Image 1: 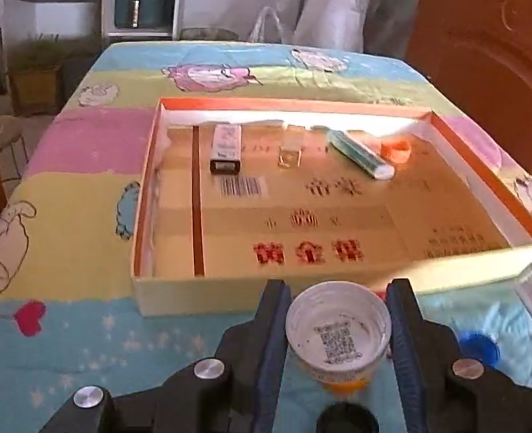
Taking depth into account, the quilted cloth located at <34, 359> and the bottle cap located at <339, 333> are 17.6 centimetres apart.
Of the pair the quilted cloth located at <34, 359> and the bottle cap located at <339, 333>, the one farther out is the quilted cloth.
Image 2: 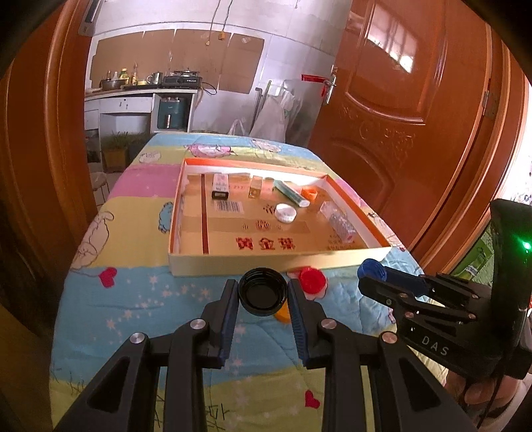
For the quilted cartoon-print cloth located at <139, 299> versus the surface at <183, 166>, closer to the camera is the quilted cartoon-print cloth located at <139, 299>.
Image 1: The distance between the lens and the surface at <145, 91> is 46.3 centimetres.
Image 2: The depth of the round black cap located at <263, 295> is 12.4 centimetres.
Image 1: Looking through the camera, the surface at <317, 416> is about 19.0 centimetres away.
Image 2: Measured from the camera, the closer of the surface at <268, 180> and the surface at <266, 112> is the surface at <268, 180>.
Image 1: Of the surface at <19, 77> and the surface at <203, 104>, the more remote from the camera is the surface at <19, 77>.
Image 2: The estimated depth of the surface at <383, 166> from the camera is 64.6 centimetres.
